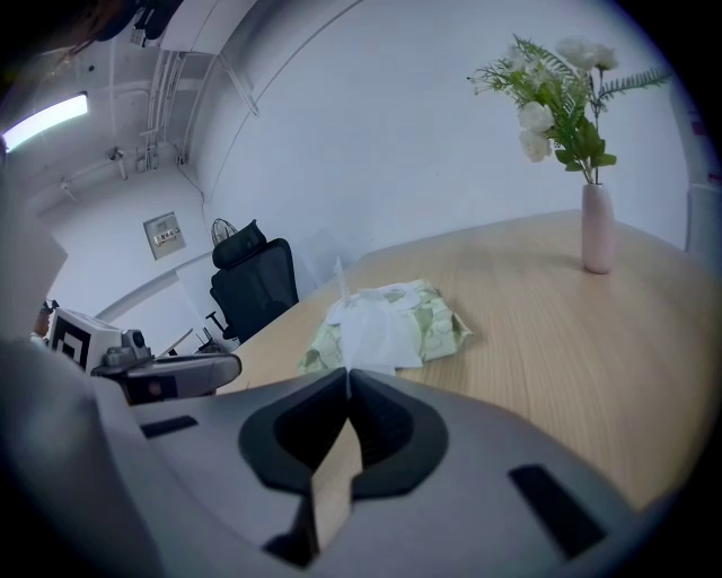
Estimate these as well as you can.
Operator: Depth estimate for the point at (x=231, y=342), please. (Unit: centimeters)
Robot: 210.2 cm.
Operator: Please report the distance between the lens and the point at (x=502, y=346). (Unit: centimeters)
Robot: 13.4 cm.
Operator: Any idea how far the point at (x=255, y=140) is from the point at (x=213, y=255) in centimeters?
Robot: 95.7 cm.
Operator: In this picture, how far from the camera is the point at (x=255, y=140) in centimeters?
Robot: 93.4 cm.
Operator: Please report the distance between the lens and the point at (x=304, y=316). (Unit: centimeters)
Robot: 41.4 cm.
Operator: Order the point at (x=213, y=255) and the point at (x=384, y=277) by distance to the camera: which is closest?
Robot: The point at (x=384, y=277).
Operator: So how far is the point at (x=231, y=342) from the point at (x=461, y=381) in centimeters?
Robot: 282.4 cm.
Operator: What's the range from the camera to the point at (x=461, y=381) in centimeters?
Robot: 12.6 cm.
